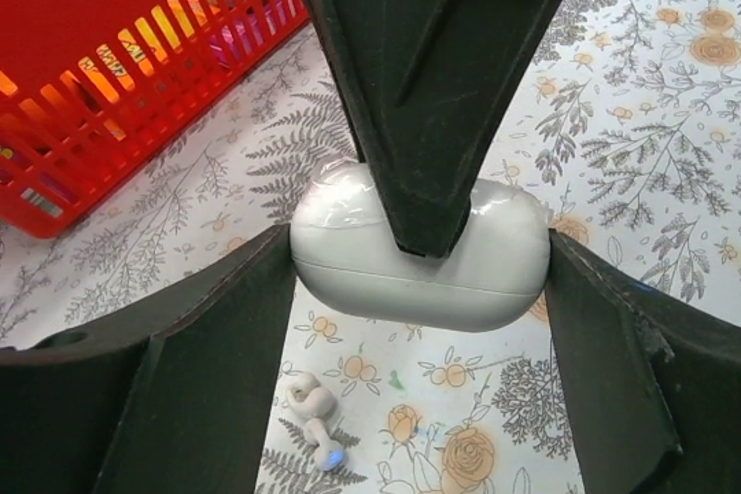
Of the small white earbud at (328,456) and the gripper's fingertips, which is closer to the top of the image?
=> The gripper's fingertips
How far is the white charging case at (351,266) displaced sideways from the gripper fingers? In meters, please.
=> 0.016 meters left
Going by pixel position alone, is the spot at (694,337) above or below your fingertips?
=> Below
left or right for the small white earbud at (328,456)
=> Left
